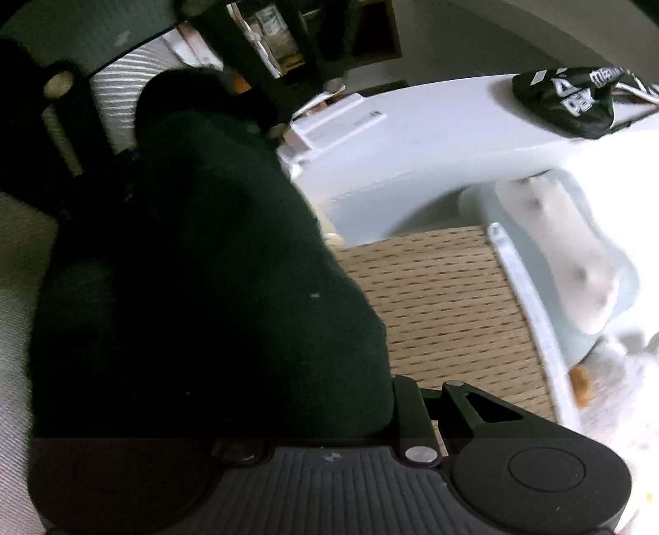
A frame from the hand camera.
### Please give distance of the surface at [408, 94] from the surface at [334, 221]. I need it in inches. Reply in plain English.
The estimated distance from the surface at [334, 221] to the surface at [408, 94] is 11.2 inches.

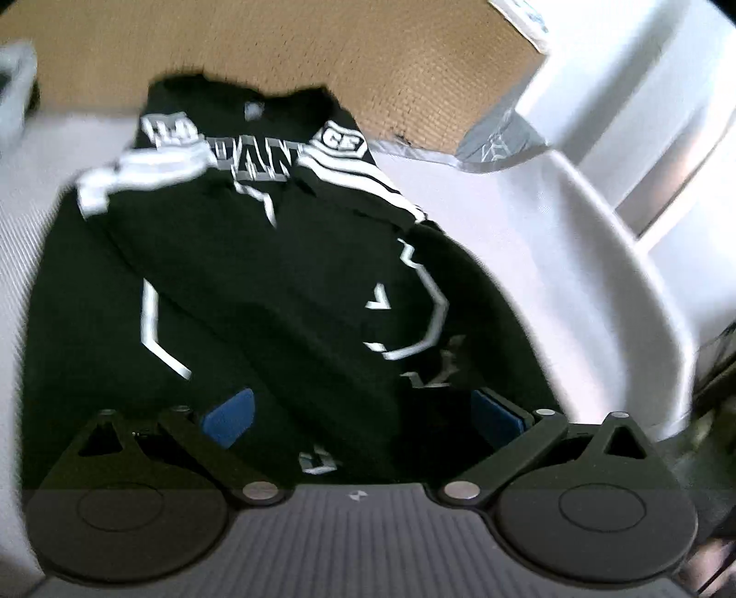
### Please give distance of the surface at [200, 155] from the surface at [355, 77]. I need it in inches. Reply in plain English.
The estimated distance from the surface at [355, 77] to the surface at [200, 155] is 11.6 inches.

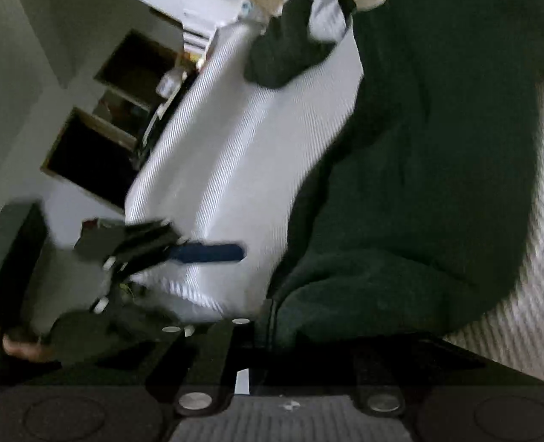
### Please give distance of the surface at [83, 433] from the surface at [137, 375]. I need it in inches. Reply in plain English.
The estimated distance from the surface at [137, 375] to the surface at [83, 433] is 0.9 inches.

